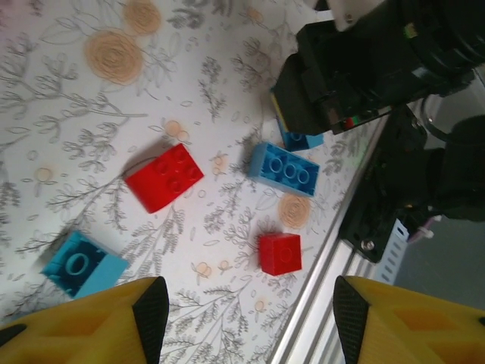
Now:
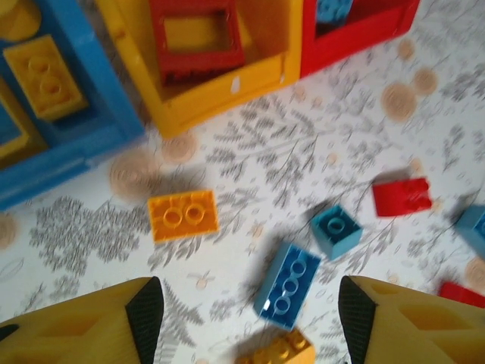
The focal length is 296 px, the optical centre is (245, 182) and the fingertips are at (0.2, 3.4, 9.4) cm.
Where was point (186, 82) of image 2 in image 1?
out of view
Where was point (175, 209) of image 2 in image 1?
out of view
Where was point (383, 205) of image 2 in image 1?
[149, 197]
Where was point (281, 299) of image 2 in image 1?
out of view
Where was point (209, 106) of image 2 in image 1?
out of view
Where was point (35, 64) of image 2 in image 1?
out of view
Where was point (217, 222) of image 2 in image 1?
out of view
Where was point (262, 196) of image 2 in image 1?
out of view
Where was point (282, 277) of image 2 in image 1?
out of view
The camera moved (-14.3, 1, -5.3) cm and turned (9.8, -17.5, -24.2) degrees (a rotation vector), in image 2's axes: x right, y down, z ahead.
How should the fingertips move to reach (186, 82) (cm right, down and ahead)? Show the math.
In image 1: out of view, so can't triangulate
Depth by eye ~ 23.9 cm
Right of the camera = (x - centre x) * depth / focal length = (186 - 245) * 23.9 / 296 = -4.8 cm
Down from the camera = (y - centre y) * depth / focal length = (82 - 182) * 23.9 / 296 = -8.1 cm
From the fingertips = (right, down, depth) - fingertips = (-4.8, -8.1, 23.9) - (0.2, 3.4, 9.4) = (-5.0, -11.5, 14.5) cm
Between the fingers? no
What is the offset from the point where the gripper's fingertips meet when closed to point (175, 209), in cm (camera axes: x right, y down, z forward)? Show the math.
In image 1: out of view, so can't triangulate
Depth by eye ~ 21.3 cm
Right of the camera = (x - centre x) * depth / focal length = (175 - 245) * 21.3 / 296 = -5.0 cm
Down from the camera = (y - centre y) * depth / focal length = (209 - 182) * 21.3 / 296 = 1.9 cm
From the fingertips = (right, down, depth) - fingertips = (-5.0, 1.9, 21.3) - (0.2, 3.4, 9.4) = (-5.2, -1.5, 11.9) cm
Between the fingers? no
